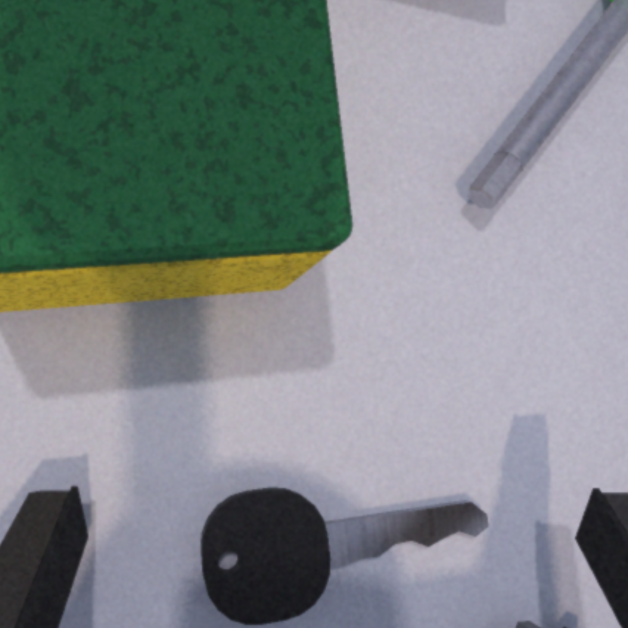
Relative to my fingers, the screwdriver is on my right.
To bring the tool in line with the sponge, nudge it left.
Compared with the fingertips, the spot at pixel column 488, row 127 sits off to the side by 1.4 inches to the right.
